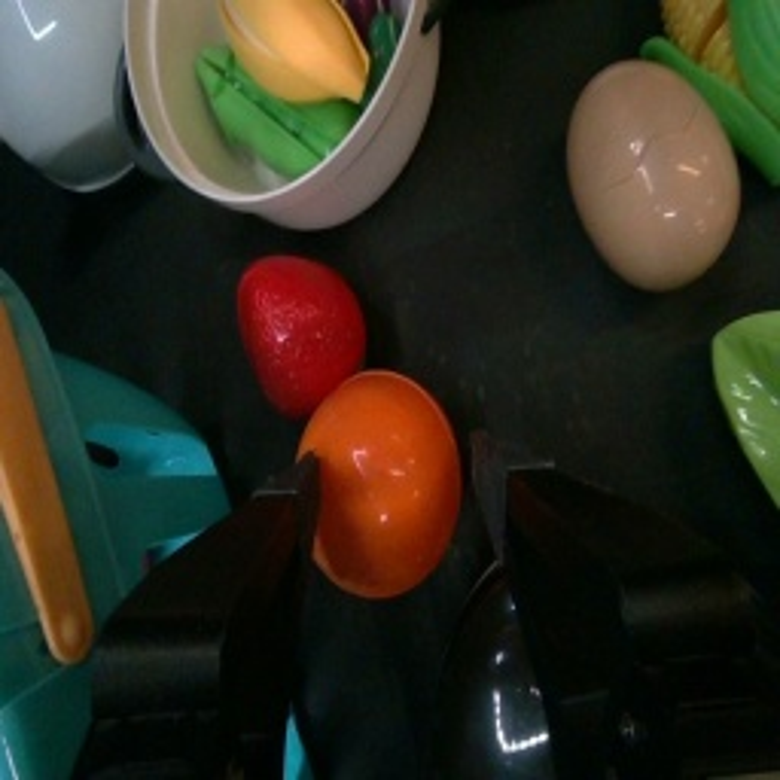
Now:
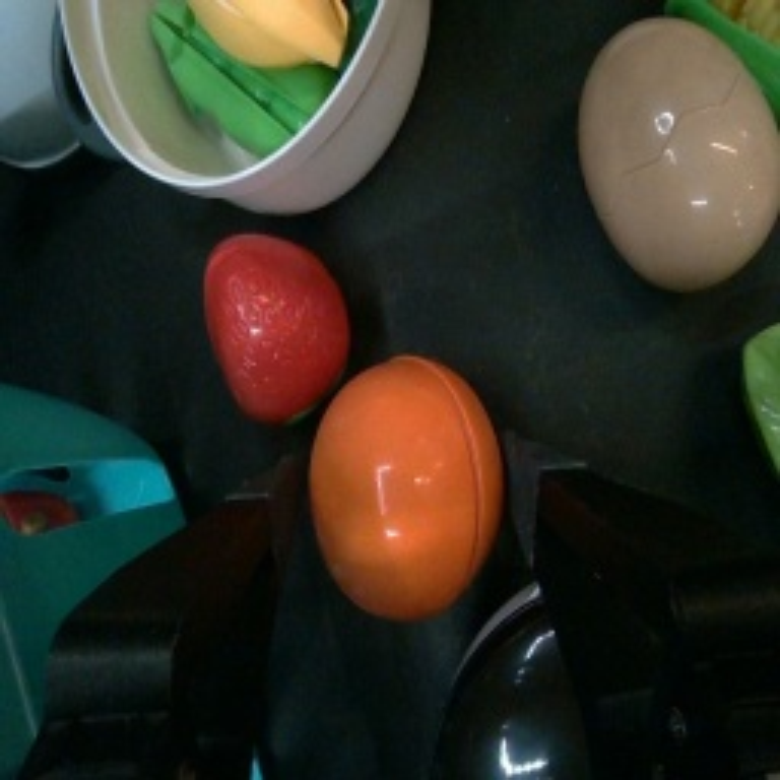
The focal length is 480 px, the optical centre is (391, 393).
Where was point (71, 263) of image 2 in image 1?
[115, 275]
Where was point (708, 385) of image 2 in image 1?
[685, 376]
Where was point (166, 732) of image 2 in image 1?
on the gripper
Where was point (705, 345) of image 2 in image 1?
[682, 341]
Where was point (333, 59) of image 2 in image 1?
[356, 95]
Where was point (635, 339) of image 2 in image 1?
[621, 336]
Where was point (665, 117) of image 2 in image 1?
[638, 142]
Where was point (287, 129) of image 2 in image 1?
[315, 154]
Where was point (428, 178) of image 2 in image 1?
[437, 197]
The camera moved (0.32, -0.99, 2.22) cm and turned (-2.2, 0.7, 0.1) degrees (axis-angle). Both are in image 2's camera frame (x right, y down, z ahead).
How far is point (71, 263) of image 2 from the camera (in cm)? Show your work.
Same point in image 1: (115, 275)
Lens distortion: small, but non-square pixels can throw off triangulation
Depth: about 23.3 cm
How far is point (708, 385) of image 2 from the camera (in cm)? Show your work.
Same point in image 1: (685, 376)
Lens distortion: small
Corrected for the turn = (685, 376) rotated by (2.2, -0.7, -0.1) degrees = (678, 357)
Parallax in x = 678 - 708 = -30 px
Pixels from centre = 678 - 391 = 287 px
Depth = (focal length * move right - pixels from centre * move ahead) / parallax = (480 * 0.32 - 287 * 2.22) / (-30) = (153.6 - 637.14) / (-30) = -483.54 / (-30) = 16.1 cm
